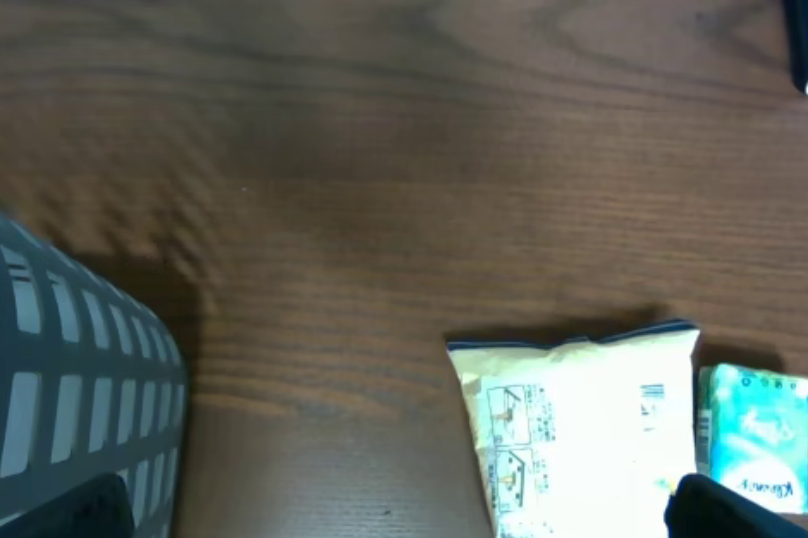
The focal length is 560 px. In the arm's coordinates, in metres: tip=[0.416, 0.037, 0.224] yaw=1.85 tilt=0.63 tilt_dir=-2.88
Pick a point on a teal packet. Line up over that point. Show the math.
Teal packet: at (755, 403)
Where the gripper would land: (385, 436)
Error right in the image ≈ 0.199 m
Error up in the image ≈ 0.021 m
Image right, in the arm's axes = (cos(yaw), sin(yaw)) = (cos(1.85), sin(1.85)) = (-0.276, 0.961)
Image up, in the arm's axes = (-sin(yaw), cos(yaw)) = (-0.961, -0.276)
Move = error right × image right + error up × image up = 0.199 × (-0.276, 0.961) + 0.021 × (-0.961, -0.276) = (-0.075, 0.185) m
New position = tip + move = (0.416, 0.037) + (-0.075, 0.185) = (0.341, 0.222) m
Length of the move = √((-0.075)² + 0.185²) = 0.200 m
Lined up before moving (within 0.02 m)? 0.200 ≥ 0.02, so no
